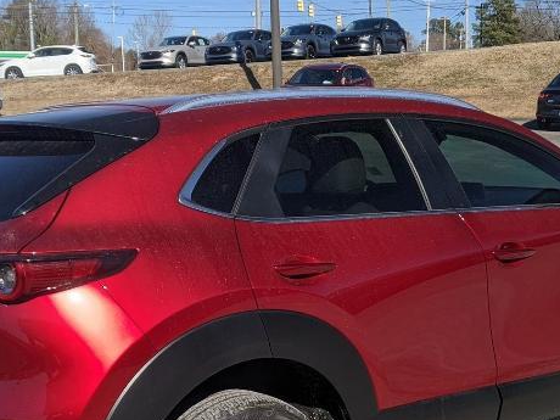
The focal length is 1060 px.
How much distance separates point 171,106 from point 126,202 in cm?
60

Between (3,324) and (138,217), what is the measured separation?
1.68ft

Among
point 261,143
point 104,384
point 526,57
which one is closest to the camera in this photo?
point 104,384

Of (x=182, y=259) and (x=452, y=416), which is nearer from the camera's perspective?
(x=182, y=259)

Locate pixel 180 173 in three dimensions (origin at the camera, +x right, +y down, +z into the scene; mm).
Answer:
(-316, -116, 3386)

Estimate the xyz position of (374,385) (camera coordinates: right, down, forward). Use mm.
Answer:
(323, 599, 3584)

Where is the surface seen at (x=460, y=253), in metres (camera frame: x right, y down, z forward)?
(0.67, 0.16, 3.89)

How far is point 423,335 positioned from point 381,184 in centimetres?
58

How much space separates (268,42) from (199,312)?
4669 centimetres

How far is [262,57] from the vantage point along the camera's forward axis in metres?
49.0

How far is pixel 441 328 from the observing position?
3.79 meters

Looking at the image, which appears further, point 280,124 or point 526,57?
point 526,57

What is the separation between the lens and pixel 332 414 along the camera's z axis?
143 inches

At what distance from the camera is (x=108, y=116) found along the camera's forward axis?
142 inches

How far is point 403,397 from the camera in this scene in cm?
368

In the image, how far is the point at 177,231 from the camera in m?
3.24

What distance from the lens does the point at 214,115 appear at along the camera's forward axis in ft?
11.9

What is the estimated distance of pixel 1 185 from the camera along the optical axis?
339cm

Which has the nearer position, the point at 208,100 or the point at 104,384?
the point at 104,384

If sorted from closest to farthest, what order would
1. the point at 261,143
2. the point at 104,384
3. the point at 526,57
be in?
the point at 104,384
the point at 261,143
the point at 526,57

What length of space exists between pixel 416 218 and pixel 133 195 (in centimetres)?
113

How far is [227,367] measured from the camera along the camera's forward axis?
319cm

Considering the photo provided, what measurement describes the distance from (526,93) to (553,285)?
34969mm
